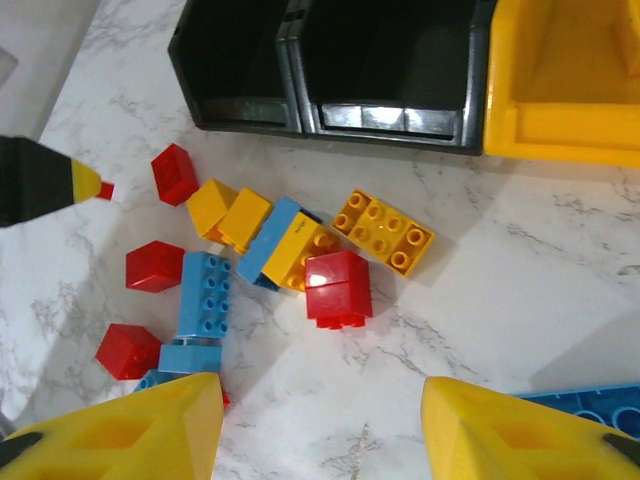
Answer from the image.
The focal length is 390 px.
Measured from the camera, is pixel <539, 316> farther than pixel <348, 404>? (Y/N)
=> N.
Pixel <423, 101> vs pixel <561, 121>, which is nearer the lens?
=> Of pixel <423, 101> and pixel <561, 121>, nearest the camera position is pixel <561, 121>.
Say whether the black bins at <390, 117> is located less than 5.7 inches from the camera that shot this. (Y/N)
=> N.
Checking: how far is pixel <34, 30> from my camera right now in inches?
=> The scene depth at pixel <34, 30> is 22.8 inches.
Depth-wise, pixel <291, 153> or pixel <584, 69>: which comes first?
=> Looking at pixel <291, 153> and pixel <584, 69>, the camera sits closer to pixel <584, 69>.
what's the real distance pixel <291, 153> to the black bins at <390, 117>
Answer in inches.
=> The actual distance between pixel <291, 153> and the black bins at <390, 117> is close to 4.2 inches.
